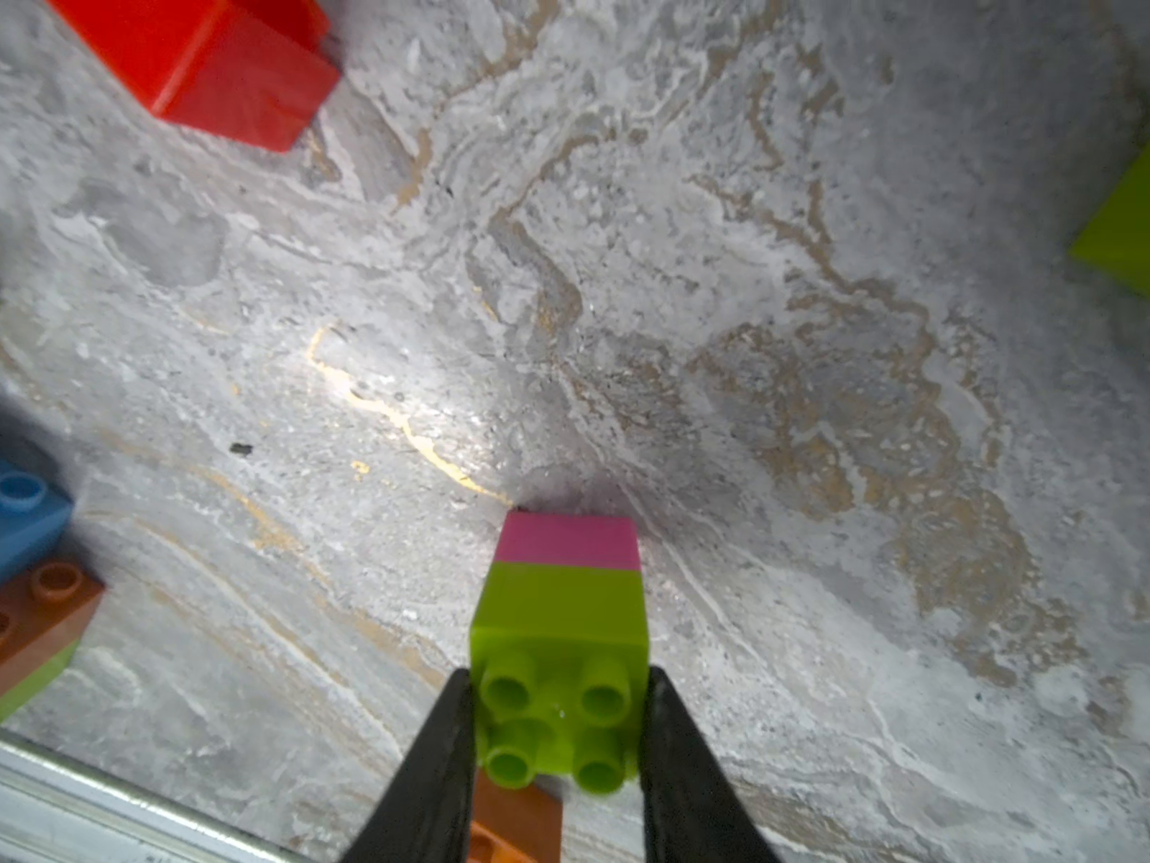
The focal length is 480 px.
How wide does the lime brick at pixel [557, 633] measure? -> Just about 31 mm.
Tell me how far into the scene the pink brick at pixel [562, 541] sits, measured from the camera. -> Close to 106 mm.
